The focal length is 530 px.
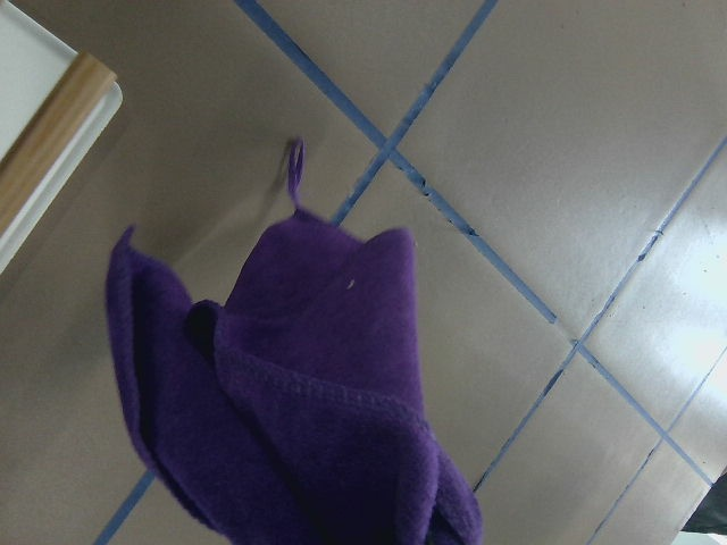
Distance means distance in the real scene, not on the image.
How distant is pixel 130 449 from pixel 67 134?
10.33 inches

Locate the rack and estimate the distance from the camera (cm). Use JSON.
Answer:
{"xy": [46, 112], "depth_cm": 20.4}

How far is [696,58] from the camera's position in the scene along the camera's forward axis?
58.0 cm

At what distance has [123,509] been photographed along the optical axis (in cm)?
40.3

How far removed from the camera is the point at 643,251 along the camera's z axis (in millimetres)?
663

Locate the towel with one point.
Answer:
(295,399)

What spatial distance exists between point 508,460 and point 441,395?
0.614 feet

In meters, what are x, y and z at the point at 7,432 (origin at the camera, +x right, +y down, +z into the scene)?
(-0.230, 0.101, 0.338)

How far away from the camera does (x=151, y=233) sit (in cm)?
34.2

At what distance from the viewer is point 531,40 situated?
449 millimetres

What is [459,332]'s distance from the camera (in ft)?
1.758

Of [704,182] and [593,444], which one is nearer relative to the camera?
[704,182]

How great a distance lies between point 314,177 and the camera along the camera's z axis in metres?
0.388

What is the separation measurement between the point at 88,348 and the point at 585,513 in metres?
0.818

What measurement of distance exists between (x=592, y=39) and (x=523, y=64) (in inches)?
3.47

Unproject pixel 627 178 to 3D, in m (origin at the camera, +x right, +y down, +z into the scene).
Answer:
(0.295, -0.108, 0.591)

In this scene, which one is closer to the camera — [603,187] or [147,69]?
[147,69]

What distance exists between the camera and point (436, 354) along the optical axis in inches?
20.84
